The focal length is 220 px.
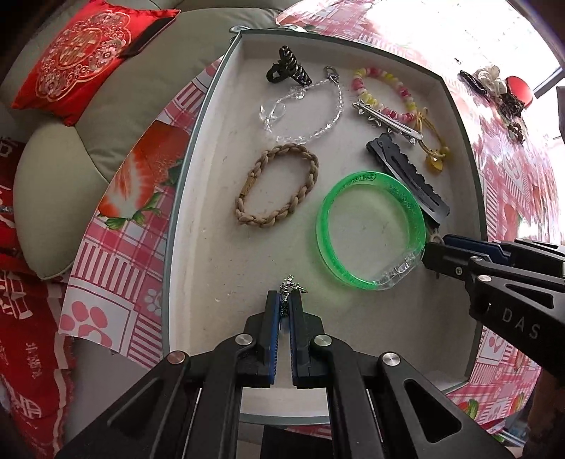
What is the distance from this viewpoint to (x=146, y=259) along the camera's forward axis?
0.417 feet

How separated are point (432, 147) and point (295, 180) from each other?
137mm

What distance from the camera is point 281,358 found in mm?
124

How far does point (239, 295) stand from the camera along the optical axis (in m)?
0.127

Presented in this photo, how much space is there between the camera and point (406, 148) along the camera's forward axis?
14.9 cm

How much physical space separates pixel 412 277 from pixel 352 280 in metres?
0.053

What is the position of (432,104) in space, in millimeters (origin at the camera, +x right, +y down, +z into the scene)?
(158, -146, 158)

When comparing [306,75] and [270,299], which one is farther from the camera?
[306,75]

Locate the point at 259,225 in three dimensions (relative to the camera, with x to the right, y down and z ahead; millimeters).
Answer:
(-15, -9, 130)

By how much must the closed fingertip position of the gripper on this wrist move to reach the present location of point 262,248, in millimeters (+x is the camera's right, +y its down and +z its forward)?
(-13, -30, 1)

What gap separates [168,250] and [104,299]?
0.247ft

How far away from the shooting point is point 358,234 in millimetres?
136

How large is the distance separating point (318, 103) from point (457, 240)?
15.1cm

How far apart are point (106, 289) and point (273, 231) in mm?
124

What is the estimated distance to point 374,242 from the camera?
0.137 metres

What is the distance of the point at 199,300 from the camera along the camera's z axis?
125 mm

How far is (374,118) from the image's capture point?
0.149 meters

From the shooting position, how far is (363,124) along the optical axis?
149mm

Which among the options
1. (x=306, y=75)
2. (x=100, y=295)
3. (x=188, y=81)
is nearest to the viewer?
(x=100, y=295)

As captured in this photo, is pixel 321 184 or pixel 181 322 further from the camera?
pixel 321 184

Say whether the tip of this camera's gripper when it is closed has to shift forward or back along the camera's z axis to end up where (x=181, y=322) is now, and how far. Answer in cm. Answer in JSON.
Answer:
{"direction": "back", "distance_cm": 1.9}

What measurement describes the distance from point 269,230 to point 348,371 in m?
0.092

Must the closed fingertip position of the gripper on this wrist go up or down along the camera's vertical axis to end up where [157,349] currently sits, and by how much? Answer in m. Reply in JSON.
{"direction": "down", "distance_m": 0.042}

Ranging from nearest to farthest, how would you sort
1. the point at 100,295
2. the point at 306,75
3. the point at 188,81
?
the point at 100,295 → the point at 306,75 → the point at 188,81

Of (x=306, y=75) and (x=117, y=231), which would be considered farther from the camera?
(x=306, y=75)

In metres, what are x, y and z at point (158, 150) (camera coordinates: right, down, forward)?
(-0.090, -0.065, 0.127)

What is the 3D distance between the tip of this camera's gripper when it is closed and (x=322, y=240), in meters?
0.042
